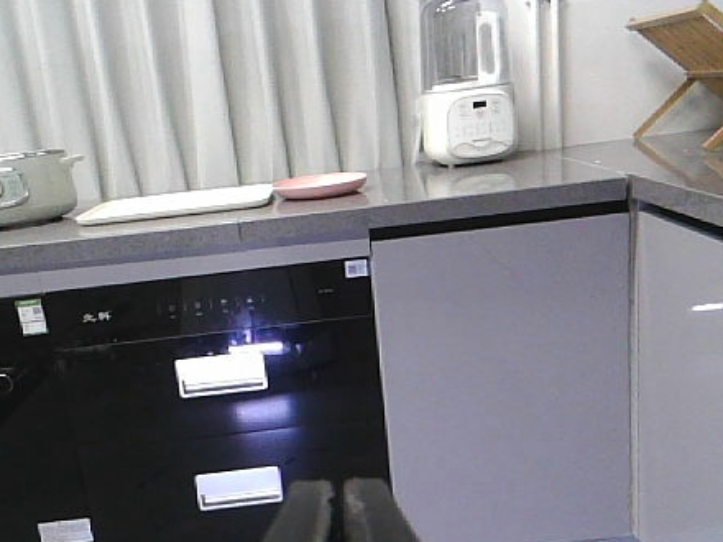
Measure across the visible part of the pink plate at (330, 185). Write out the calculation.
Real size ≈ 17.8 cm
Opposite edges: (275, 190), (365, 182)
Size in pixels = √((365 - 275)² + (190 - 182)²) = 90 px
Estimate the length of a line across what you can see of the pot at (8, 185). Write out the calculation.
Real size ≈ 13.2 cm
Opposite edges: (5, 155), (13, 223)
Size in pixels = √((13 - 5)² + (223 - 155)²) = 68 px
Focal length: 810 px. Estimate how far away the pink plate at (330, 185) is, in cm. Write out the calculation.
Depth = focal length · real size / size in pixels = 810 · 17.8 / 90 = 160.2 cm
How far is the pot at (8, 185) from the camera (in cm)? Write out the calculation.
Depth = focal length · real size / size in pixels = 810 · 13.2 / 68 = 157.2 cm
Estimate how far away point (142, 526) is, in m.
1.615
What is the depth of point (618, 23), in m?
1.941
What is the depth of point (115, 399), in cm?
153.0
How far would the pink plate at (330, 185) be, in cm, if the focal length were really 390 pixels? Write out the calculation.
Depth = focal length · real size / size in pixels = 390 · 17.8 / 90 = 77.1 cm
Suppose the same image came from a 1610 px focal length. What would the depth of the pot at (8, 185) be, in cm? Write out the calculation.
Depth = focal length · real size / size in pixels = 1610 · 13.2 / 68 = 312.5 cm
